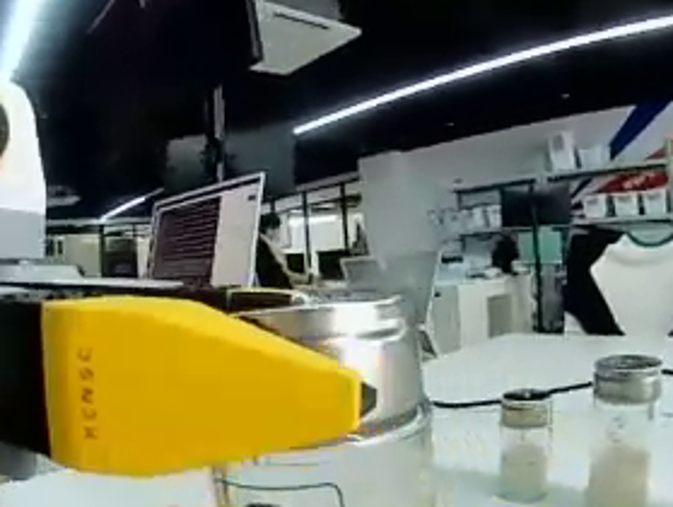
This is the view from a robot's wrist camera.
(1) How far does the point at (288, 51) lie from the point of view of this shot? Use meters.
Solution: The point at (288, 51) appears at a camera distance of 3.429 m.
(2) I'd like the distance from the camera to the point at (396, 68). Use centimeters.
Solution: The distance from the camera to the point at (396, 68) is 435.1 cm.
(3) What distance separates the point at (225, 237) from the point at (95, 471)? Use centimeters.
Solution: The point at (95, 471) lies at a distance from the point at (225, 237) of about 77.6 cm.
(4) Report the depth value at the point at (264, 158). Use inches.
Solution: Relative to the camera, the point at (264, 158) sits at a depth of 83.2 in.
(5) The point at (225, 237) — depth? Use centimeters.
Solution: The z-distance from the camera to the point at (225, 237) is 82.3 cm.
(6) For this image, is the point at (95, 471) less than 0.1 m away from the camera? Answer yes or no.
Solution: yes
